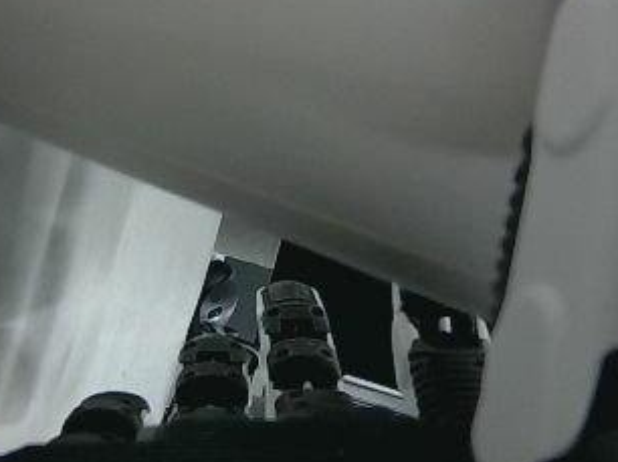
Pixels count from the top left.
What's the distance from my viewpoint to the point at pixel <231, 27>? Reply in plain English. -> The depth is 11.5 centimetres.
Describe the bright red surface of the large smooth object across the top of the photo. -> It's grayish, not red.
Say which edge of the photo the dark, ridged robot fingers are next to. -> The bottom edge
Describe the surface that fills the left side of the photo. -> It is a pale, light gray surface with soft, blurry streaks of light and shadow.
